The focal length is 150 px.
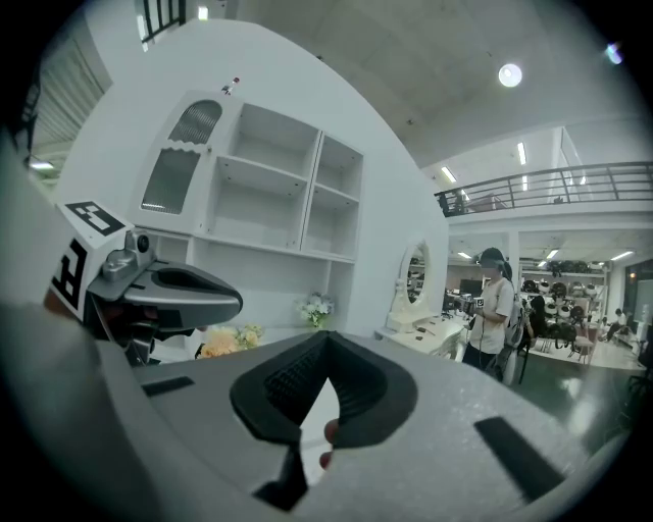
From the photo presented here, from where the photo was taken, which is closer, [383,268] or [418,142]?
[383,268]

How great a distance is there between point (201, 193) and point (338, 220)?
0.708 meters

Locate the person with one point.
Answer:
(495, 305)

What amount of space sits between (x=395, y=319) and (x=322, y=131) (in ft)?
4.650

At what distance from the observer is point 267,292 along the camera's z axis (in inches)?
31.07

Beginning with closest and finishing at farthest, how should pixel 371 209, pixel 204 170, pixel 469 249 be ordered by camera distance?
pixel 204 170, pixel 371 209, pixel 469 249

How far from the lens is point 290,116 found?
0.564 m

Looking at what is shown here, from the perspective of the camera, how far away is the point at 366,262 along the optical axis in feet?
3.599

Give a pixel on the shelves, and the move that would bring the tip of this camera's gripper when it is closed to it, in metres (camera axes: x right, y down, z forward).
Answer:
[266, 203], offset (-0.312, -0.327, 0.650)

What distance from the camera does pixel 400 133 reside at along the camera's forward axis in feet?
12.034

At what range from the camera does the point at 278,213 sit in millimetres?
789

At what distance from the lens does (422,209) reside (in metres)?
1.518

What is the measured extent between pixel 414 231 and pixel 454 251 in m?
3.811

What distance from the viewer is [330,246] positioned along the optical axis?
37.59 inches

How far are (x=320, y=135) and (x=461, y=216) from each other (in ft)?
13.174

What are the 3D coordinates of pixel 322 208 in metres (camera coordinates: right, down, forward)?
(-0.027, -0.286, 0.911)

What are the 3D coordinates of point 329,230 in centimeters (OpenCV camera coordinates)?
(1.0, -15.3, 94.7)

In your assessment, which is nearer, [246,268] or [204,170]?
[204,170]

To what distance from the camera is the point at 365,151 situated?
1067 millimetres
